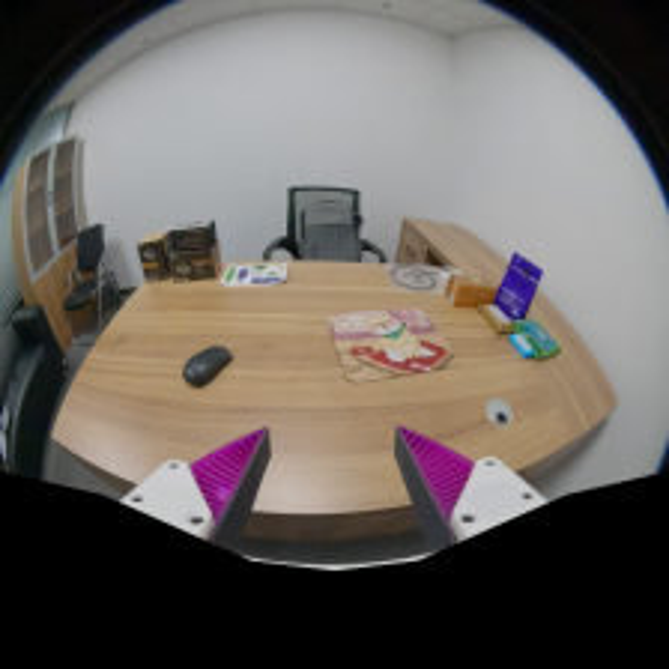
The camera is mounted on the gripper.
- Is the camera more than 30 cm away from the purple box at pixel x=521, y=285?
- Yes
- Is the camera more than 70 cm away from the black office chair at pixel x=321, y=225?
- Yes
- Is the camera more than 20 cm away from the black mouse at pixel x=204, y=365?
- Yes
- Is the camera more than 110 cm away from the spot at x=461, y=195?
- Yes
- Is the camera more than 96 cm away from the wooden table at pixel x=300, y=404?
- No
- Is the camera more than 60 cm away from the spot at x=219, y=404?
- No
